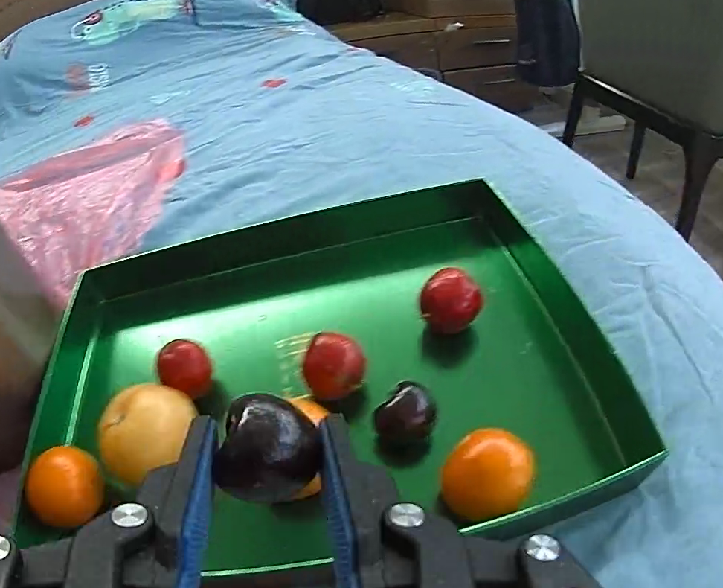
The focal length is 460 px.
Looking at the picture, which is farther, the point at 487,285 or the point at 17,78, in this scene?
the point at 17,78

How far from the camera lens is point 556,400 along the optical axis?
0.215m

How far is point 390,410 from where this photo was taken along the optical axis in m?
0.195

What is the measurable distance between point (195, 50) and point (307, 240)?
958mm

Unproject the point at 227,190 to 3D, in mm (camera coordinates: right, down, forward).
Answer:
(-118, -95, 392)

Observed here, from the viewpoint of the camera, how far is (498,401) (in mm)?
219

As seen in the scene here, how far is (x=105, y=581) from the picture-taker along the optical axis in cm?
5.3

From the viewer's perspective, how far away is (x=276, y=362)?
24.9 centimetres

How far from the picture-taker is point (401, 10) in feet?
5.070

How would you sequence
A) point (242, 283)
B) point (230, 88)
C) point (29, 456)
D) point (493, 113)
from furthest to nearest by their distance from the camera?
point (230, 88)
point (493, 113)
point (242, 283)
point (29, 456)

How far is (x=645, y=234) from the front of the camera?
0.975 feet

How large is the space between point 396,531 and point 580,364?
0.612ft

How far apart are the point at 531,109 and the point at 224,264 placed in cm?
182.8

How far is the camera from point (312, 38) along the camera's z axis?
954 millimetres

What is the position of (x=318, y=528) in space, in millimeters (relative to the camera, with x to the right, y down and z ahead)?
(-15, 101, 180)

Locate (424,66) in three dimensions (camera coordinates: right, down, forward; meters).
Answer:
(0.260, -0.815, 1.511)

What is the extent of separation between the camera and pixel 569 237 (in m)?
0.293

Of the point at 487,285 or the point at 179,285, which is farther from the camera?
the point at 179,285

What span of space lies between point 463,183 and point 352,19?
146.6 cm

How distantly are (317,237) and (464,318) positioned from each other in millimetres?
123

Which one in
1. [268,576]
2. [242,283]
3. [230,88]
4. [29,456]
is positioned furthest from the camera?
[230,88]

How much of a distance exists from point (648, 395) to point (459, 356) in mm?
109

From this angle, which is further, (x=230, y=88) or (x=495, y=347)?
(x=230, y=88)
